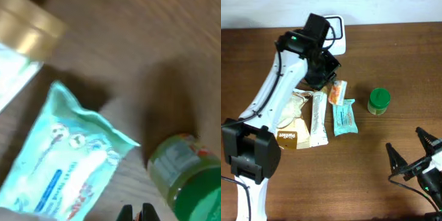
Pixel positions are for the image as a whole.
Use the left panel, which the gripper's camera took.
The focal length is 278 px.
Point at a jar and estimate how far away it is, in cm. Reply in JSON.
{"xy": [204, 190], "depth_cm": 22.7}
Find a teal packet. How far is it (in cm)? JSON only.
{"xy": [66, 171], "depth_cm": 21.3}
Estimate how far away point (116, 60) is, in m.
0.227
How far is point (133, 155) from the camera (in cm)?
28.3
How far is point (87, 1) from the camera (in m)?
0.198
